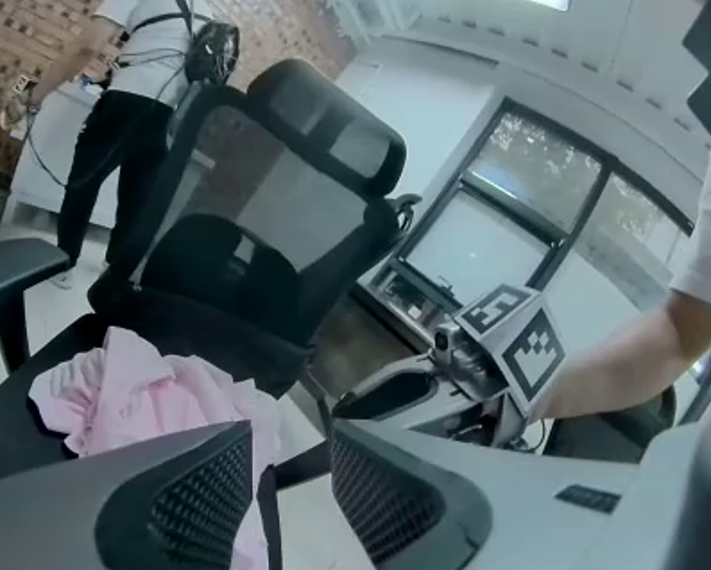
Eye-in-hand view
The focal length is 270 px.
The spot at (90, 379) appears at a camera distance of 257 mm.
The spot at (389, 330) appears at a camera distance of 1253 mm.
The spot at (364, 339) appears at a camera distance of 1372 mm.
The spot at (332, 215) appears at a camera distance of 533 mm.
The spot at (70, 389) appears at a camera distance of 228 mm.
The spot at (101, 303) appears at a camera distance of 357 mm.
